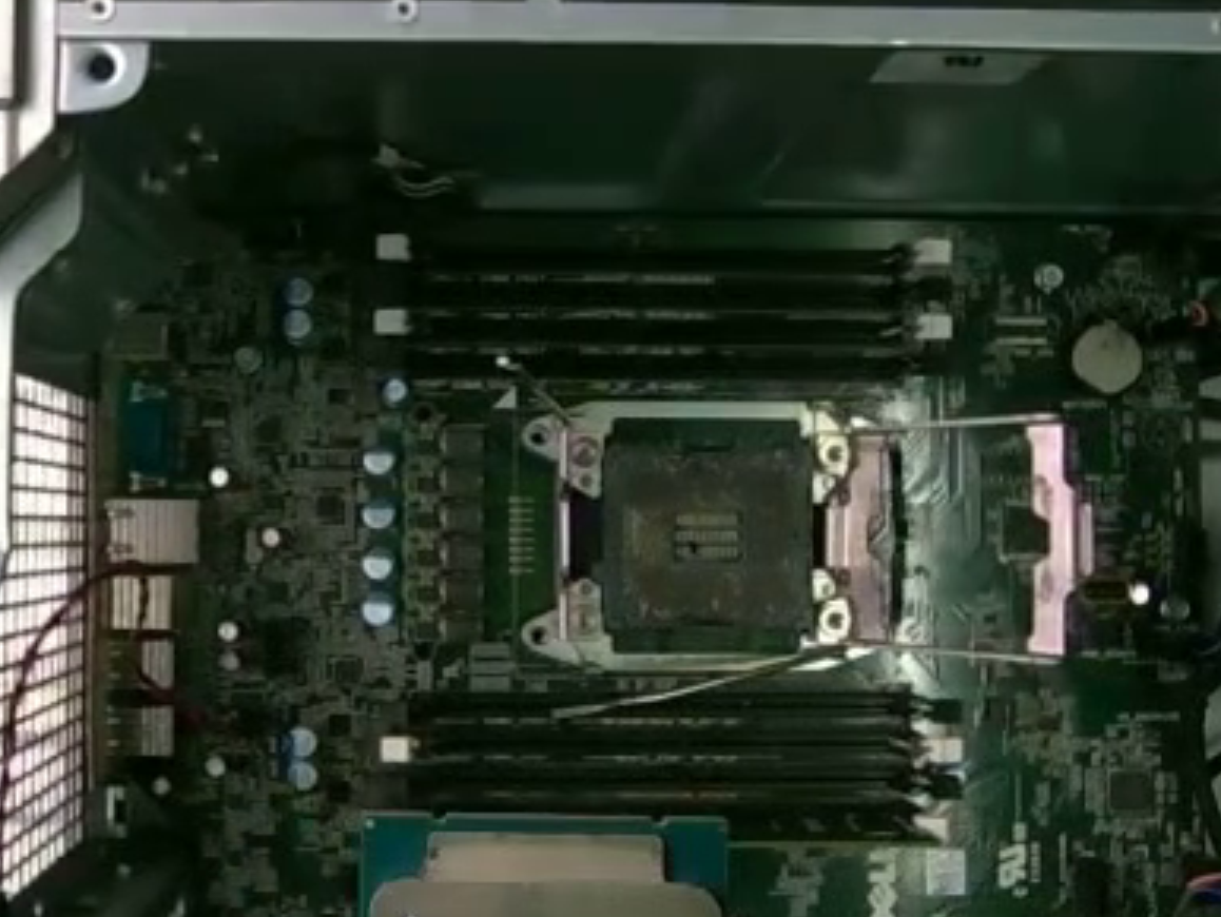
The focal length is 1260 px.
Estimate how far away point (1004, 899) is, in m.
0.352
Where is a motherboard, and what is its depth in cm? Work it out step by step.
Location: (770, 526)
Endpoints: (112, 653), (1178, 674)
Size in pixels = sqrt((1178 - 112)^2 + (674 - 653)^2) = 1066 px
True size: about 29.7 cm
Distance = focal length * true size / size in pixels = 1260 * 29.7 / 1066 = 35.1 cm
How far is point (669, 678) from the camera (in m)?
0.350
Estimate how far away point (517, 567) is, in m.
0.351
